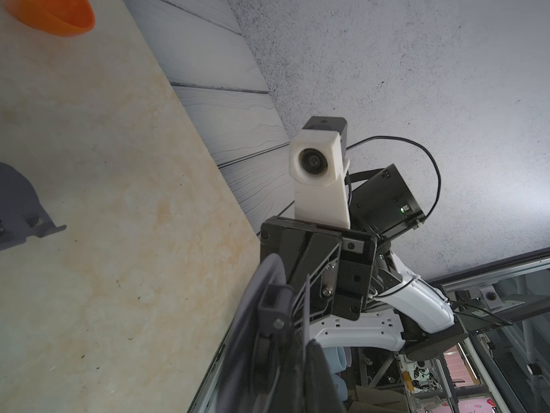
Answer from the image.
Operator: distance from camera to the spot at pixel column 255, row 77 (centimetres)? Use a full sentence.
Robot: The distance from the camera to the spot at pixel column 255, row 77 is 61 centimetres.
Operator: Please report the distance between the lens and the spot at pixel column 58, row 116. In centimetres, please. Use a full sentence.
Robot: The camera is separated from the spot at pixel column 58, row 116 by 36 centimetres.
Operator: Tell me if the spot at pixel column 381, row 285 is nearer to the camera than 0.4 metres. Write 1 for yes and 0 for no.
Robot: 1
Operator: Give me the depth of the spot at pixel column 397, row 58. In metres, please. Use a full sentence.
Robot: Looking through the camera, the spot at pixel column 397, row 58 is about 0.51 metres away.
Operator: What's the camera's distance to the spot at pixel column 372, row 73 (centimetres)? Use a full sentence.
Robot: In this image, the depth of the spot at pixel column 372, row 73 is roughly 53 centimetres.
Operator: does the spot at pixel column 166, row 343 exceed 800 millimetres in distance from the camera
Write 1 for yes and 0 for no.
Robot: 0
